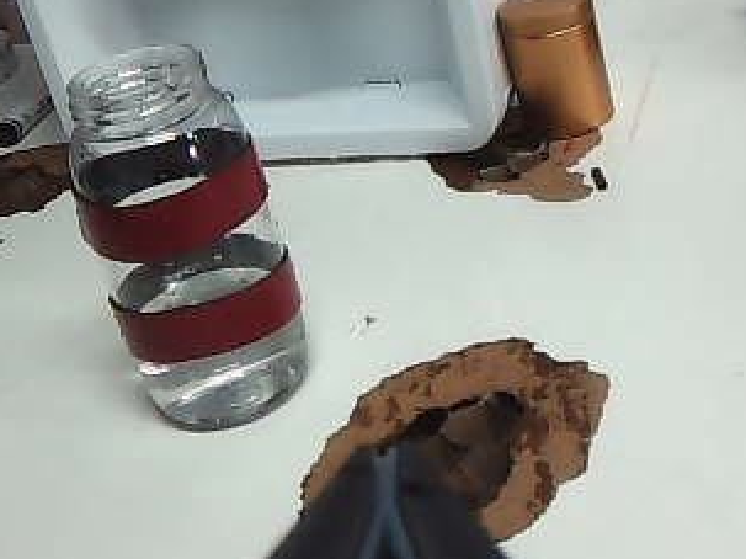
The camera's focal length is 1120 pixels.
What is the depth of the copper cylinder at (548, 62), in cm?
52.9
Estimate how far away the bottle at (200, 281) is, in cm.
39.1
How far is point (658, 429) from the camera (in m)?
0.349
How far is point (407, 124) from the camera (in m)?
0.555
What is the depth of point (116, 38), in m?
0.632
